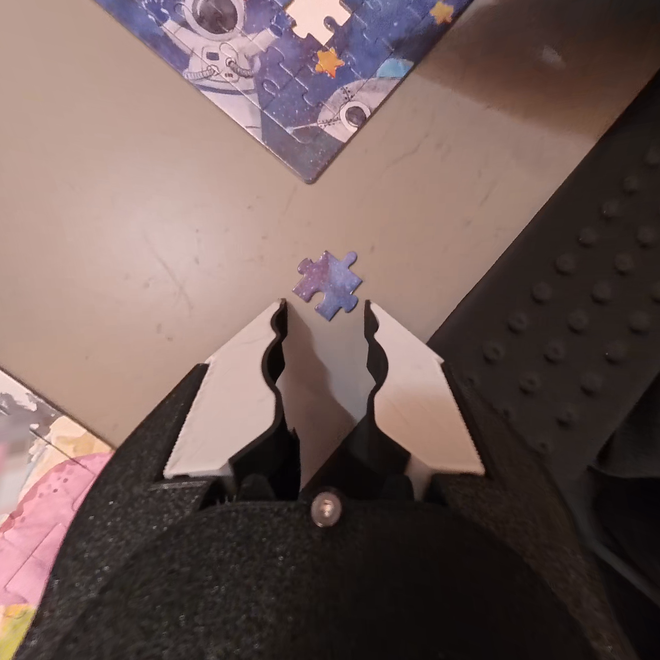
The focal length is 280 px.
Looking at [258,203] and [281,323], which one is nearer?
[281,323]

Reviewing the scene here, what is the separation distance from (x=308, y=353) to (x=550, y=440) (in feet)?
0.431

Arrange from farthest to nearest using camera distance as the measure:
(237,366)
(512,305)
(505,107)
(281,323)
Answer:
(505,107) > (512,305) > (281,323) > (237,366)

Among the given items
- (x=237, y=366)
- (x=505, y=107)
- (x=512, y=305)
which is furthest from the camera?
(x=505, y=107)

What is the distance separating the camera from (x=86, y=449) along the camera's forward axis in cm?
14.3

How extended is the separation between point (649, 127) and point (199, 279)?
0.275m

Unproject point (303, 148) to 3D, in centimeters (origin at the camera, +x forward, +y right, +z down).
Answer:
(15.8, -1.5, -10.4)

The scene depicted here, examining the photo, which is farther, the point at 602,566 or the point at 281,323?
the point at 602,566

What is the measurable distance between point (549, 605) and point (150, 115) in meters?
0.232

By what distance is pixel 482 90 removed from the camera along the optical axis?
17.1 cm

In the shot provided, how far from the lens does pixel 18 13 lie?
0.146 meters

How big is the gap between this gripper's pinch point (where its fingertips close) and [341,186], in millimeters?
70

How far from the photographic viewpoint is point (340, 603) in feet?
0.134

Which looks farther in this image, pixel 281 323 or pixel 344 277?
pixel 344 277

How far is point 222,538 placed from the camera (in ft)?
0.156

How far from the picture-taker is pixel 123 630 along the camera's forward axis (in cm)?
3.8

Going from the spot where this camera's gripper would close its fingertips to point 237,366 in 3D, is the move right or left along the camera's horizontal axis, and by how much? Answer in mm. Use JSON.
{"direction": "left", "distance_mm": 30}

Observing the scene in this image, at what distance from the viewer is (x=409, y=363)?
0.300 feet

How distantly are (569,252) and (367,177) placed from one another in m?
0.119

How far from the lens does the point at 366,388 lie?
0.521 feet

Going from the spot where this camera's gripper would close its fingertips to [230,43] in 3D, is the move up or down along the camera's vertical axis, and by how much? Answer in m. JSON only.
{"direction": "up", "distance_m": 0.147}

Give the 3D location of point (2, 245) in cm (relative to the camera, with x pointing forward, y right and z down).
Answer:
(14.2, -16.8, -4.3)

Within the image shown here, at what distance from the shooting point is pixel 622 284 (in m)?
0.149

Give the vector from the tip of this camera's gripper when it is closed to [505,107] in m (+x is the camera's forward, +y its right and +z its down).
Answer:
(0.019, 0.109, -0.124)

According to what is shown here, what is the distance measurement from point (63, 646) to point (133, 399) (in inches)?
5.07

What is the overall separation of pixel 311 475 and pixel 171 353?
0.102m

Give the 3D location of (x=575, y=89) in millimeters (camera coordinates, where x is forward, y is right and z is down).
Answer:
(177, 157, -154)
